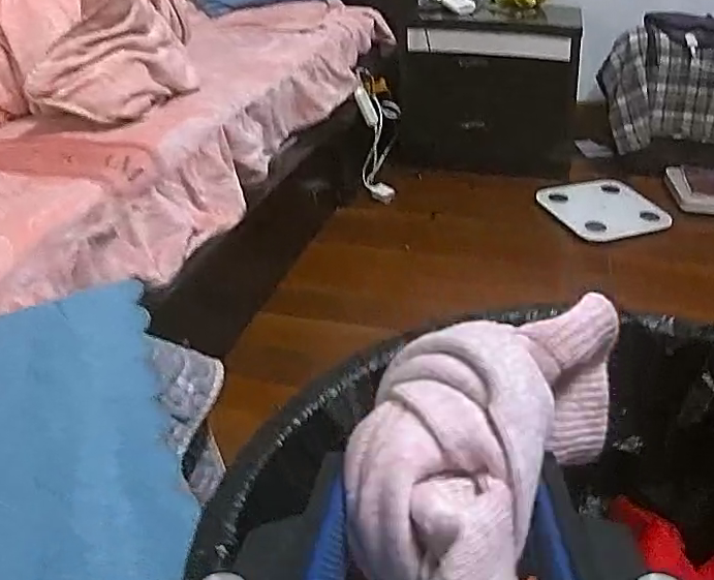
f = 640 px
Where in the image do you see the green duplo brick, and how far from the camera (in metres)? Green duplo brick not visible.
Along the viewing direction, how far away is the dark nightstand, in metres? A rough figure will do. 1.68
